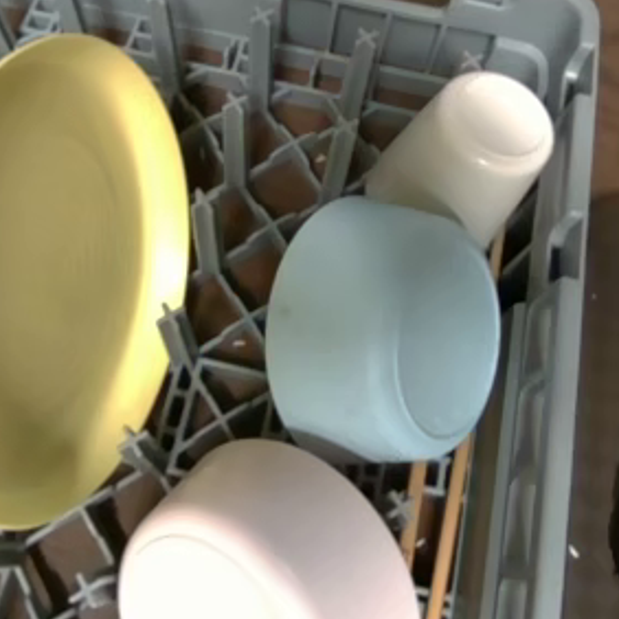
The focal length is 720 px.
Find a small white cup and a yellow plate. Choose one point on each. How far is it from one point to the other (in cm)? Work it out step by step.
Small white cup: pixel (262, 556), depth ≈ 23.3 cm
Yellow plate: pixel (27, 271), depth ≈ 27.7 cm
Offset in the image plane ≈ 13.1 cm
Depth offset = 27.7 - 23.3 = 4.4 cm
Total distance = √(offset in the image plane² + depth offset²) = √(13.1² + 4.4²) = 13.8 cm
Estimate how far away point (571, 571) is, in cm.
34.2
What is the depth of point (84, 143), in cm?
30.3
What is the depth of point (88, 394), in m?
0.321
